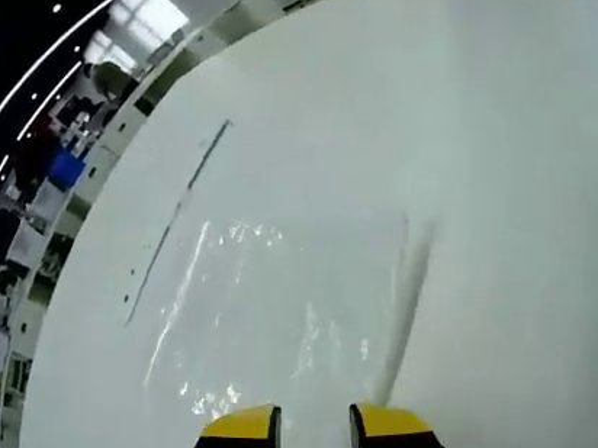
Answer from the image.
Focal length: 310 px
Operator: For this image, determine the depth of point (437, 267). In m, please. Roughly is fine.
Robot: 0.15m
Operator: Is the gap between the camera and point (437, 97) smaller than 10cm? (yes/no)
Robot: no
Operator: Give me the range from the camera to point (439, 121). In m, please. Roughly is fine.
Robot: 0.20m
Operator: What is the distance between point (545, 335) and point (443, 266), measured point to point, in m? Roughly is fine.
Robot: 0.07m
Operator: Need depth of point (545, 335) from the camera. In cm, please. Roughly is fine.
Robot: 10cm
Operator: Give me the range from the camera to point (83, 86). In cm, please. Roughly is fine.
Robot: 445cm
